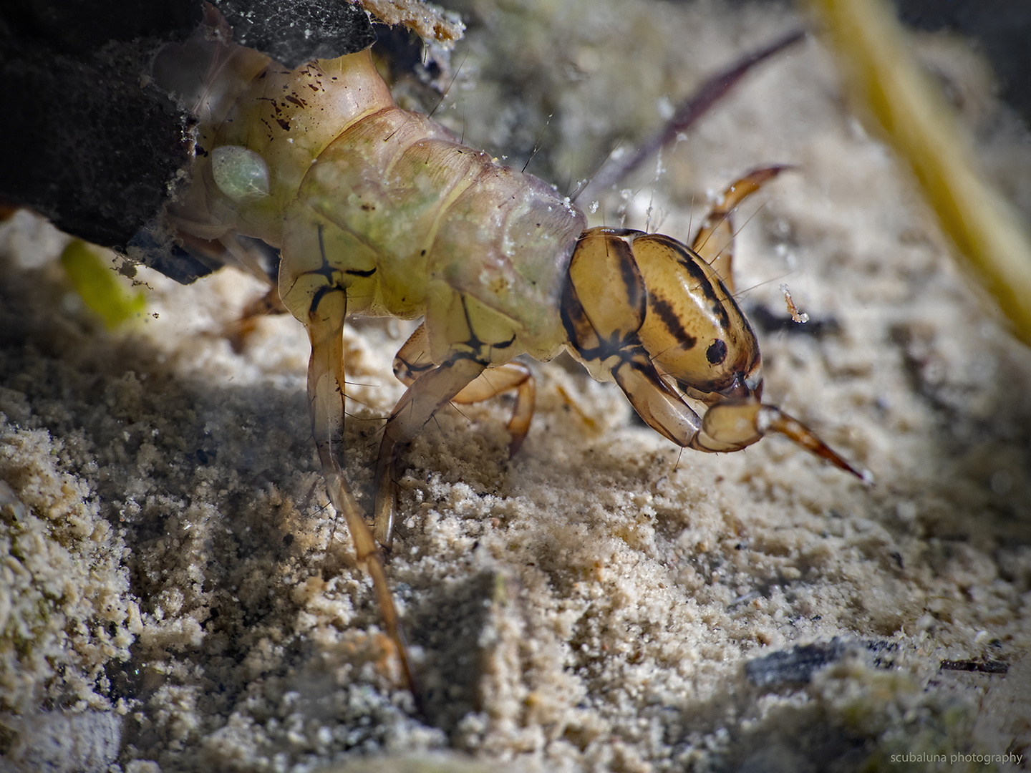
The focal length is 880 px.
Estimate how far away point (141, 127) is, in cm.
1.5
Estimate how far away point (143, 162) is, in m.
0.015
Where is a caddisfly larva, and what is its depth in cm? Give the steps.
Location: (455, 269)
Edge pixels: (171, 68), (852, 470)
Apparent span = sqrt((852 - 171)^2 + (470 - 68)^2) = 791 px
Actual span: about 1.3 cm
Distance = focal length * actual span / apparent span = 880 * 1.3 / 791 = 1.4 cm
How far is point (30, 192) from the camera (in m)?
0.015
